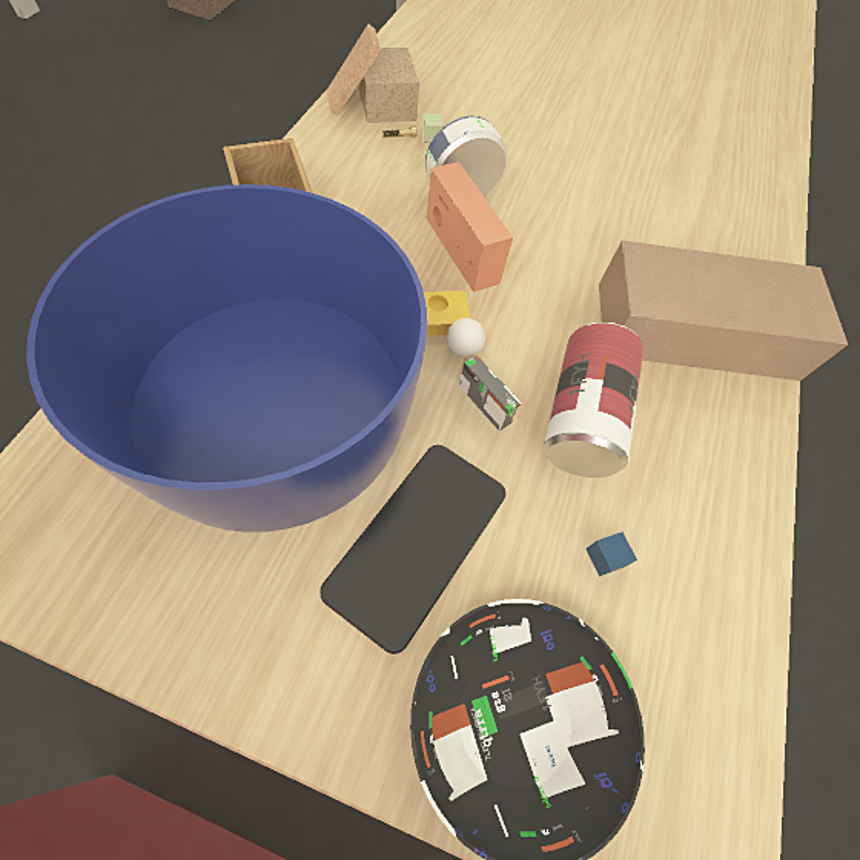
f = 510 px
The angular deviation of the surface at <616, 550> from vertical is 90 degrees.
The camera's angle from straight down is 28 degrees.
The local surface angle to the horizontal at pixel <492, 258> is 90 degrees.
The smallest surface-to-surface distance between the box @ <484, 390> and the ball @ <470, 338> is 16 millimetres.
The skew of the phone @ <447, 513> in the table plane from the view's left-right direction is 55 degrees.
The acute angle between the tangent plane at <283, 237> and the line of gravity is 4 degrees.
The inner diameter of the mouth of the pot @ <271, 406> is 246 millimetres.
